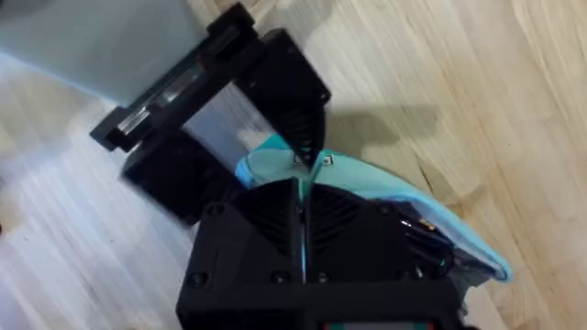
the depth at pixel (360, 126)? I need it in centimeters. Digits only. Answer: 31.3
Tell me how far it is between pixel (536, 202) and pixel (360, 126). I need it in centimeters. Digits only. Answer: 18.5
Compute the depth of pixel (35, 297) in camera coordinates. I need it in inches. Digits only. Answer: 13.1
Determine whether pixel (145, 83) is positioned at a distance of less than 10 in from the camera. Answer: yep
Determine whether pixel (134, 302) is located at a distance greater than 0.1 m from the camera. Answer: yep
